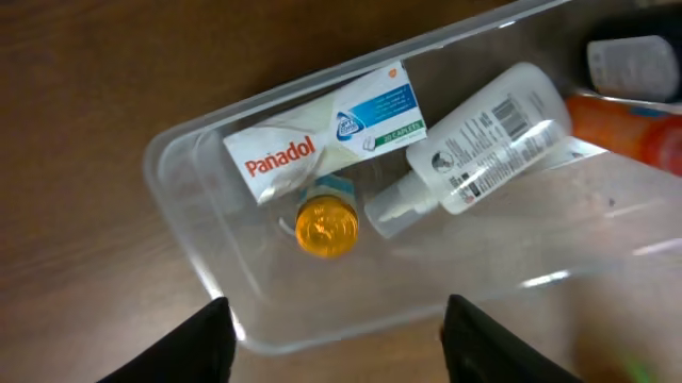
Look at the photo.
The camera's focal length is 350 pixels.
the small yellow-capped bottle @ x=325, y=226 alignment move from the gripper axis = Left 0.009 m; down 0.039 m
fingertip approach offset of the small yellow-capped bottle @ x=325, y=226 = 0.110 m
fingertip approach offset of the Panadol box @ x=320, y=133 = 0.131 m
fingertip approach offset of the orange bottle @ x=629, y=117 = 0.116 m
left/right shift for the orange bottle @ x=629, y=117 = Right 0.158 m
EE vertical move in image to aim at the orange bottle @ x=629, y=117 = Up
